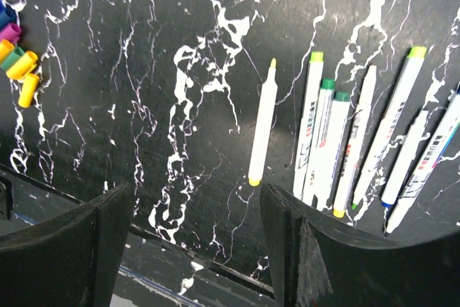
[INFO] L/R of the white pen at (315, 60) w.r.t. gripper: Right.
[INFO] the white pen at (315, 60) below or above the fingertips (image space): Above.
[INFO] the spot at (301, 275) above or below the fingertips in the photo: Below.
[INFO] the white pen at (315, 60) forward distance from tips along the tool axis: 108 mm.
